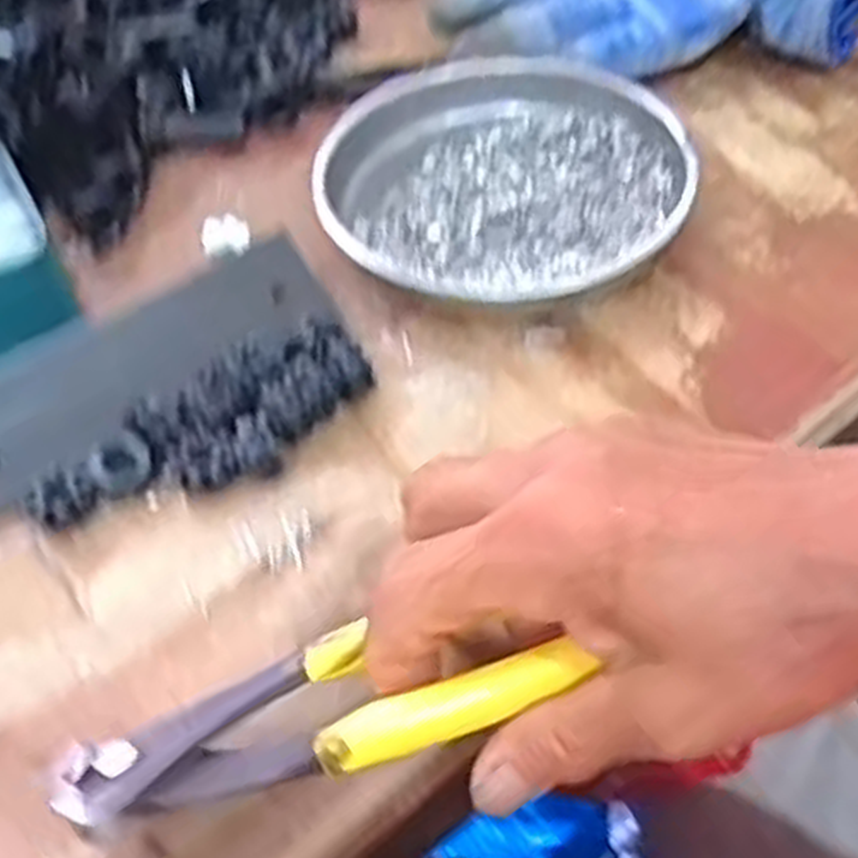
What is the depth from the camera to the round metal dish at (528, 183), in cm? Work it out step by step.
Opposite edges: (310, 183), (699, 183)
Actual size parallel to the image plane ≈ 13.8 cm
Size in the image = 699 − 310 = 389 px
Focal length ≈ 1110 px
Depth = focal length × actual size ÷ size in the image = 1110 × 13.8 ÷ 389 = 39.4 cm
